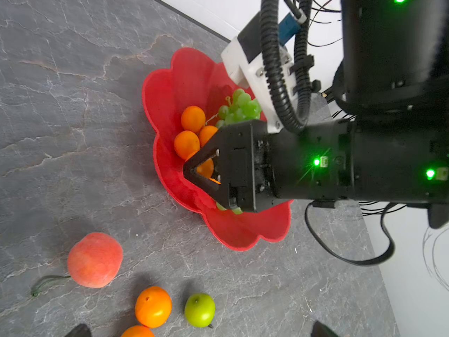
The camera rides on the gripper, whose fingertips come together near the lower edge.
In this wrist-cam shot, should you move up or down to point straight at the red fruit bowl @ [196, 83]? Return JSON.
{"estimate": "up"}

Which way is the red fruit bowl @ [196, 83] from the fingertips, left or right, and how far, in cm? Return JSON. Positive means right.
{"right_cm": -0.4}

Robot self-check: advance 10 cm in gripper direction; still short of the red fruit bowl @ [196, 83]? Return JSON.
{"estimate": true}

